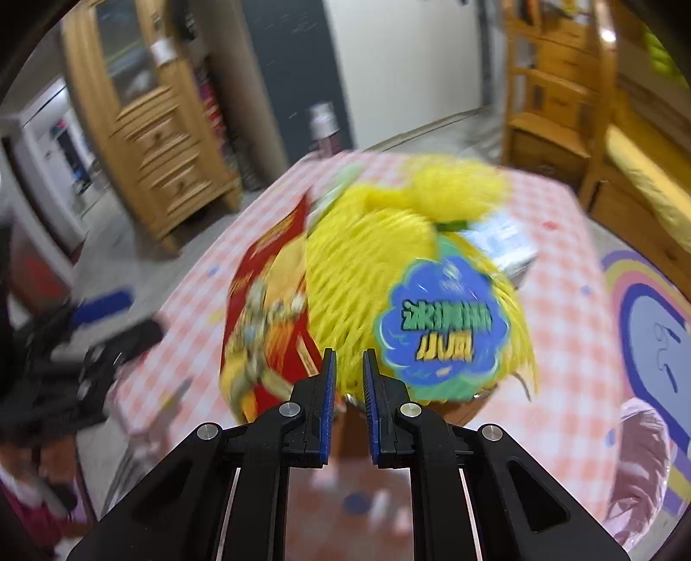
The range from the camera to point (493, 435) is 6.2 cm.
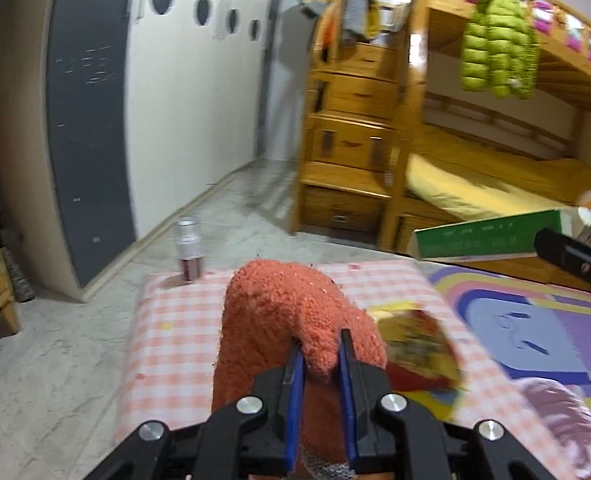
The range from the camera to point (453, 22) is 118.5 cm.
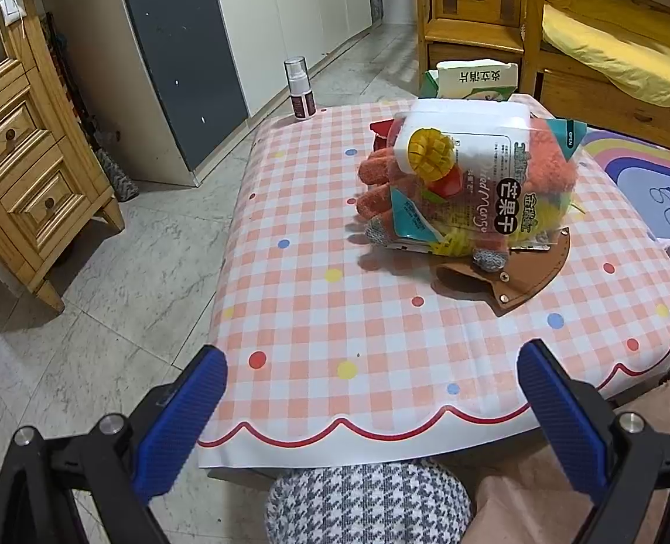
The range from the camera to point (115, 100) is 96.7 cm.
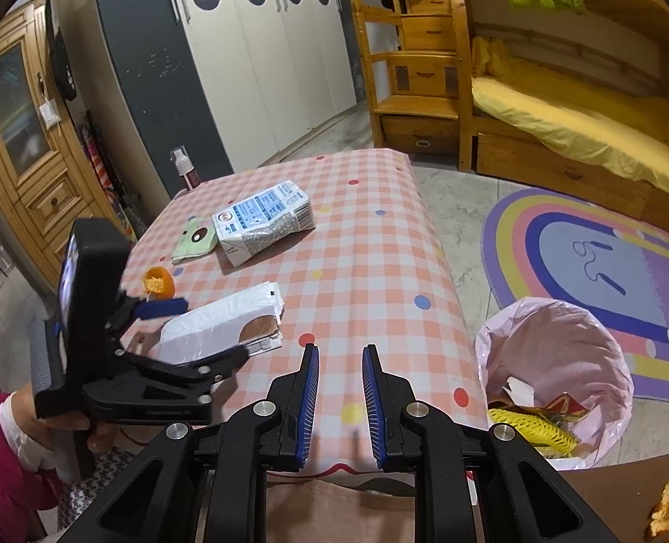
The range from the camera to point (503, 216) is 91.8 cm.
